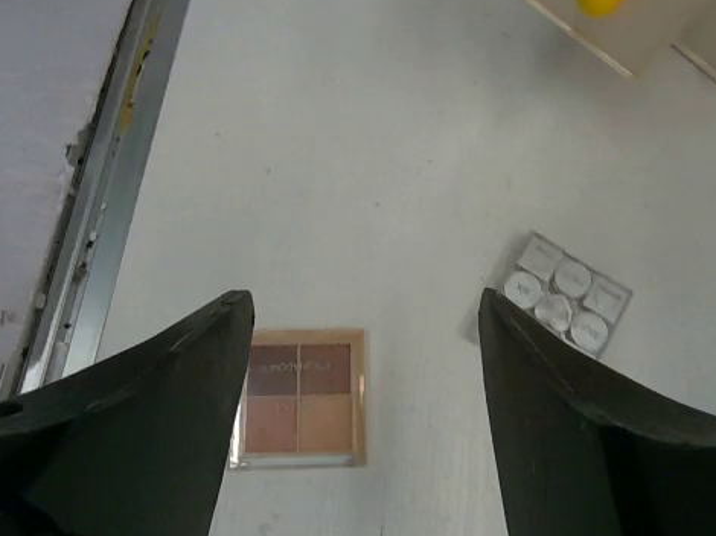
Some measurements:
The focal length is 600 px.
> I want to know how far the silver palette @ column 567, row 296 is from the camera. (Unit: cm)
Roughly 31.6 cm.
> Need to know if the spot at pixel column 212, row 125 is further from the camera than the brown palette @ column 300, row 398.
Yep.
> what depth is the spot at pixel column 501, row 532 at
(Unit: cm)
Roughly 29.4 cm.
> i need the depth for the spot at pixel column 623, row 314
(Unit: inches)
Roughly 12.8 in.
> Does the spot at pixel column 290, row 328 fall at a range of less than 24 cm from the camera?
Nope.
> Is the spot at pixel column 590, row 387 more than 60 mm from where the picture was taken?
Yep.
